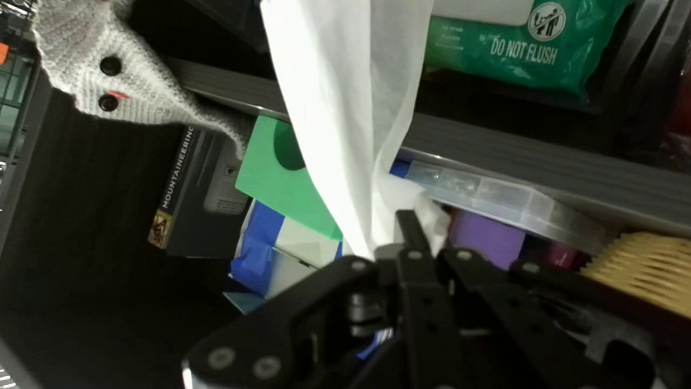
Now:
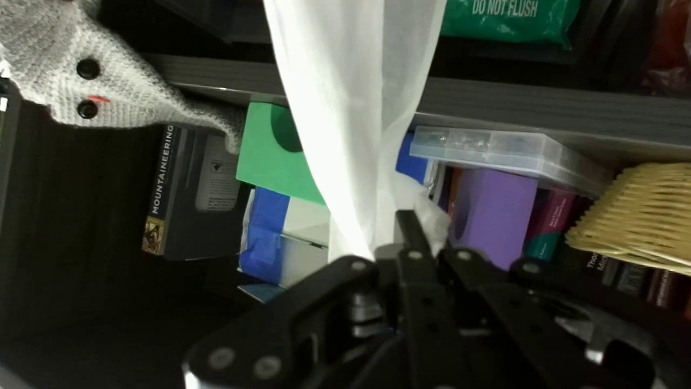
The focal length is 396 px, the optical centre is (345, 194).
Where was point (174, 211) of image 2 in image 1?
[183, 208]
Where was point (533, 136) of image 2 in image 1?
[521, 188]
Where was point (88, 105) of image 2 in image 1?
[109, 99]
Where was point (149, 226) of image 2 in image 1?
[157, 219]
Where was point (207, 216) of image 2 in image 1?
[213, 217]
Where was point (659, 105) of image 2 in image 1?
[654, 175]
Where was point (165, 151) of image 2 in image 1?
[183, 149]
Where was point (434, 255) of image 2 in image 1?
on the gripper
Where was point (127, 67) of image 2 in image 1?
[146, 68]
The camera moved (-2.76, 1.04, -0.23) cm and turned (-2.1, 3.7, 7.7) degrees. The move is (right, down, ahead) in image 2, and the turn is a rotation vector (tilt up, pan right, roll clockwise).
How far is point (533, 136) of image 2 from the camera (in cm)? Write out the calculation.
In image 1: (521, 188)
Lens distortion: small
Without the rotation = (521, 188) rotated by (2.1, -3.7, -7.7) degrees = (488, 153)
Disparity in x = 488 - 533 = -45 px
Pixels from centre = 488 - 345 = 143 px
Depth = (focal length * move right - pixels from centre * move ahead) / disparity = (396 * (-2.76) - 143 * (-0.23)) / (-45) = (-1092.96 - (-32.89)) / (-45) = -1060.07 / (-45) = 23.6 cm
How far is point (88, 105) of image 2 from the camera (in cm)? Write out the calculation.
In image 1: (109, 99)
Lens distortion: small
Without the rotation = (109, 99) rotated by (2.1, -3.7, -7.7) degrees = (58, 115)
Disparity in x = 58 - 88 = -30 px
Pixels from centre = 58 - 345 = -287 px
Depth = (focal length * move right - pixels from centre * move ahead) / disparity = (396 * (-2.76) - (-287) * (-0.23)) / (-30) = (-1092.96 - 66.01) / (-30) = -1158.97 / (-30) = 38.6 cm
